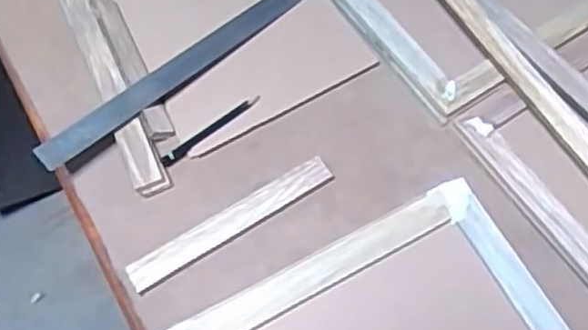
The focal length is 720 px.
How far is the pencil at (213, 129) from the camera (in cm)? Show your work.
Edge pixels: (162, 163), (259, 97)
Physical size across the line of sight ≈ 11.3 cm
Size in pixels = √((259 − 162)² + (163 − 97)²) = 117 px
Distance from the camera = focal length × physical size ÷ size in pixels = 720 × 11.3 ÷ 117 = 69.5 cm
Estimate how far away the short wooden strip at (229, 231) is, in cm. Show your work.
Edge pixels: (131, 281), (326, 164)
Physical size across the line of sight ≈ 20.4 cm
Size in pixels = √((326 − 131)² + (281 − 164)²) = 227 px
Distance from the camera = focal length × physical size ÷ size in pixels = 720 × 20.4 ÷ 227 = 64.7 cm
